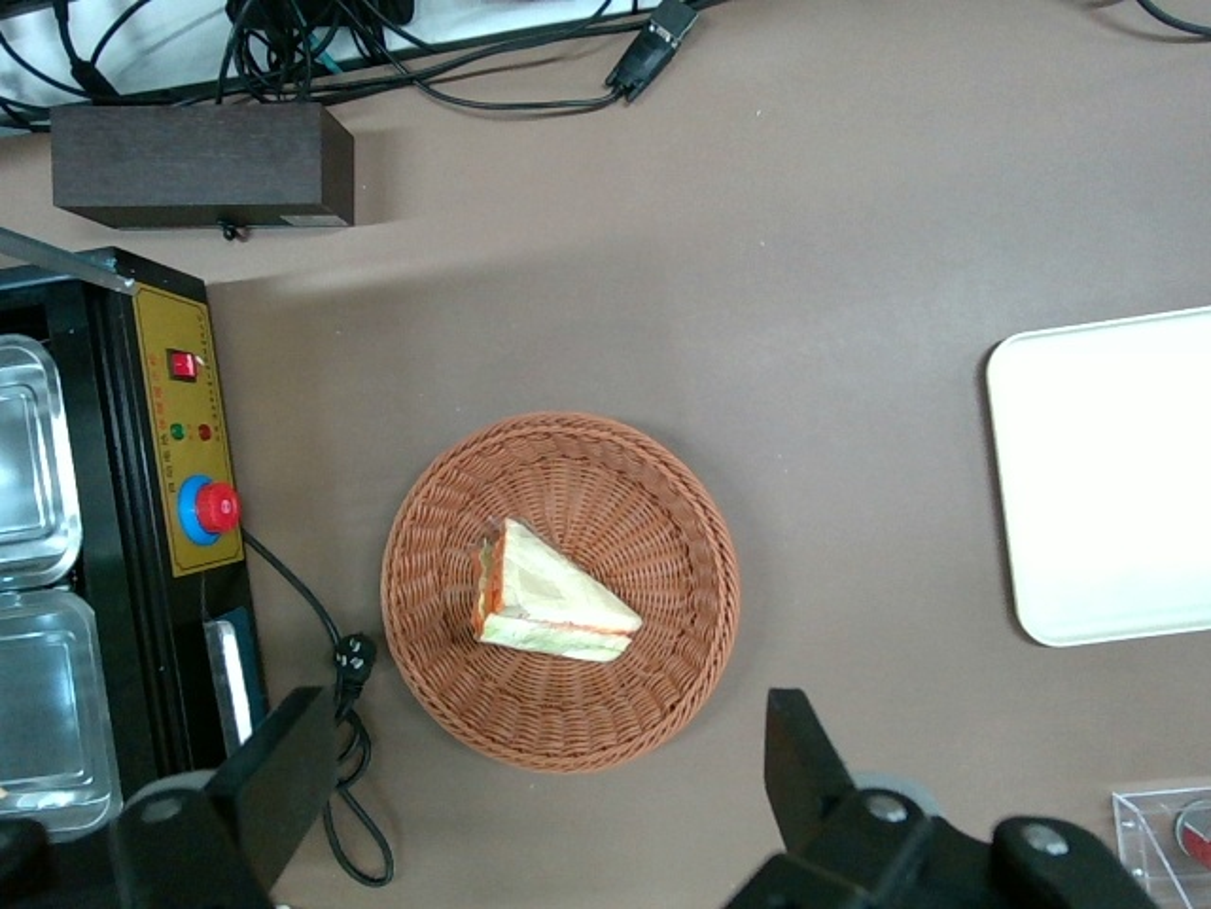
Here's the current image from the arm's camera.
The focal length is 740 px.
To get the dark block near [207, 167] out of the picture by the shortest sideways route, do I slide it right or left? Left.
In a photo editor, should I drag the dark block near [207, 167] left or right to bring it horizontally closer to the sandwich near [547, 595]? Right.
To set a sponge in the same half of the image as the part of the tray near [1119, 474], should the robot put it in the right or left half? Right.
